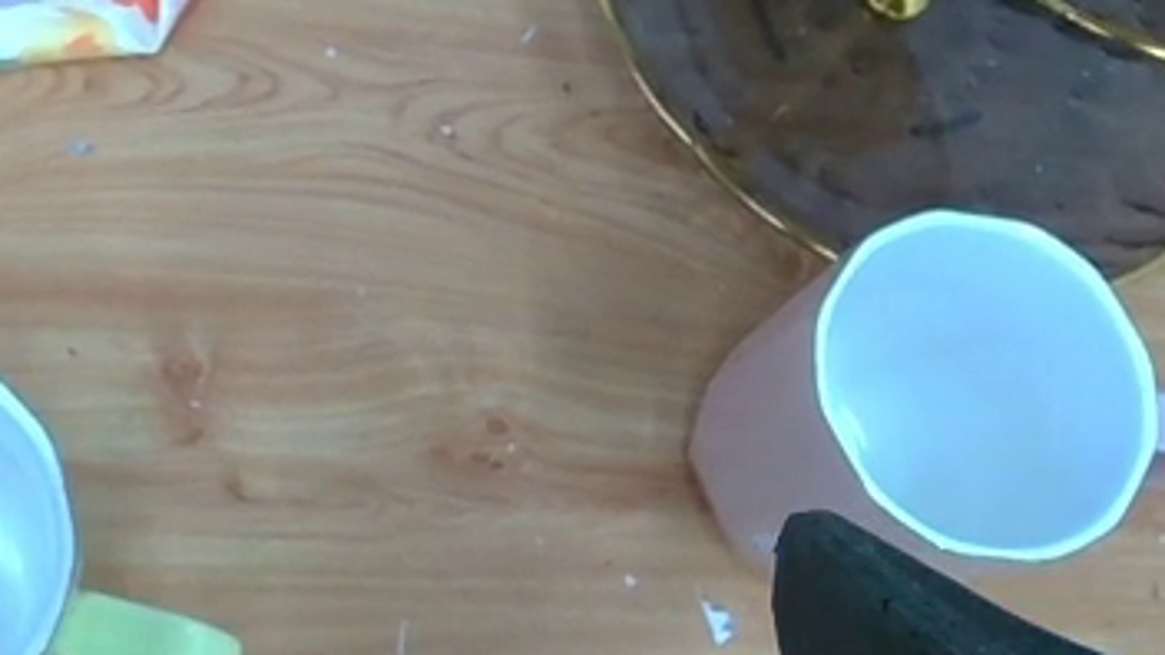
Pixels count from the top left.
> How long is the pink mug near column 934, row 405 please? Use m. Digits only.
0.113
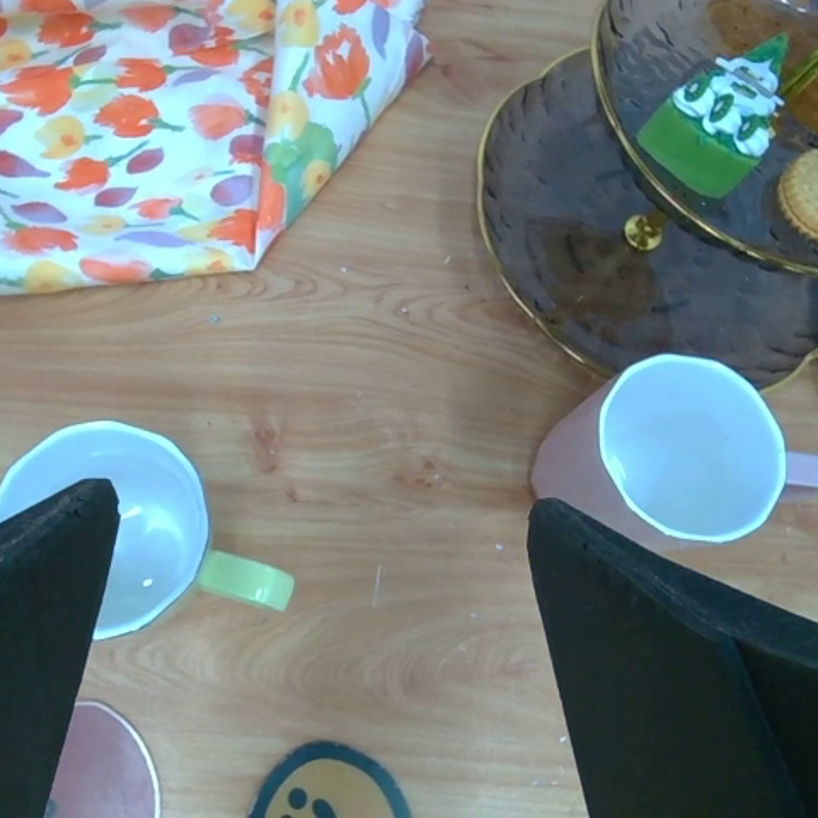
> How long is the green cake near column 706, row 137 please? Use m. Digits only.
0.073
